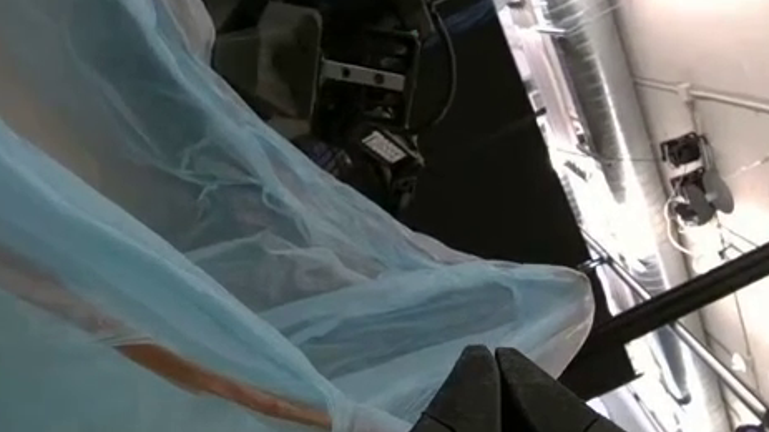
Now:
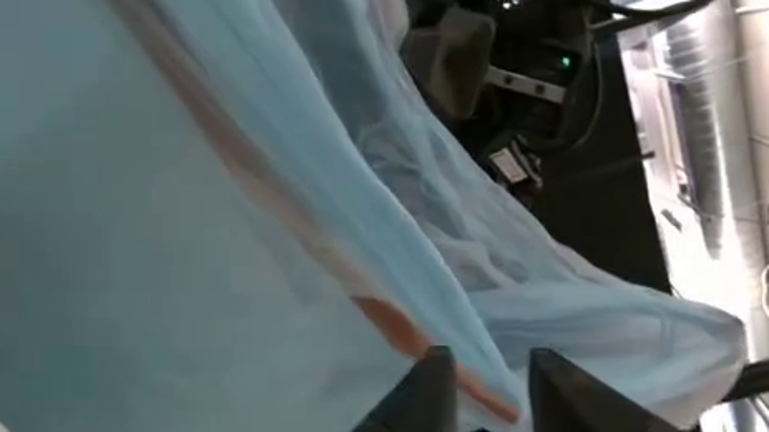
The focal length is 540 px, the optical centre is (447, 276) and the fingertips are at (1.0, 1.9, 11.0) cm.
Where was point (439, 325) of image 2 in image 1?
[224, 353]
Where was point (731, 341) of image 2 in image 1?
[578, 299]
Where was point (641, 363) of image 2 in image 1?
[495, 336]
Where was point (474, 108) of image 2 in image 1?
[314, 105]
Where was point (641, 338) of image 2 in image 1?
[494, 311]
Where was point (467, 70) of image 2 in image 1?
[298, 69]
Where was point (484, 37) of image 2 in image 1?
[310, 31]
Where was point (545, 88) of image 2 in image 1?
[384, 77]
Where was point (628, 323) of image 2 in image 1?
[479, 299]
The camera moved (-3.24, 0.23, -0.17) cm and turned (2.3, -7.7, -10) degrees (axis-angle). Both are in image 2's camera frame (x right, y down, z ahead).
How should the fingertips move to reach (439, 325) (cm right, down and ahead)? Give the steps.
Same point in image 1: (224, 353)
Lens distortion: small
Corrected for the turn = (224, 353) rotated by (-2.3, 7.7, 10) degrees = (293, 339)
Parallax in x = 293 - 439 = -146 px
Pixels from centre = 293 - 447 = -154 px
Depth = (focal length × move right - pixels from centre × move ahead) / parallax = (540 × (-3.24) - (-154) × (-0.17)) / (-146) = (-1749.6 - 26.18) / (-146) = -1775.78 / (-146) = 12.2 cm
Right of the camera = (x - centre x) × depth / focal length = (439 - 447) × 12.2 / 540 = -0.2 cm
Down from the camera = (y - centre y) × depth / focal length = (325 - 276) × 12.2 / 540 = 1.1 cm
From the fingertips = (right, down, depth) - fingertips = (-0.2, 1.1, 12.2) - (1.0, 1.9, 11.0) = (-1.2, -0.8, 1.2) cm
Is that point where the fingertips would close? maybe
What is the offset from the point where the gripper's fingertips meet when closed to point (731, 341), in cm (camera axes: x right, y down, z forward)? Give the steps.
Same point in image 1: (578, 299)
Lens distortion: small
Corrected for the turn = (578, 299) rotated by (-2.3, 7.7, 10) degrees = (650, 352)
Parallax in x = 650 - 731 = -81 px
Pixels from centre = 650 - 447 = 203 px
Depth = (focal length × move right - pixels from centre × move ahead) / parallax = (540 × (-3.24) - 203 × (-0.17)) / (-81) = (-1749.6 - (-34.51)) / (-81) = -1715.09 / (-81) = 21.2 cm
Right of the camera ≈ 11.3 cm
Down from the camera ≈ 2.6 cm
From the fingertips = (right, down, depth) - fingertips = (11.3, 2.6, 21.2) - (1.0, 1.9, 11.0) = (10.3, 0.7, 10.2) cm
Is that point where the fingertips would close? no
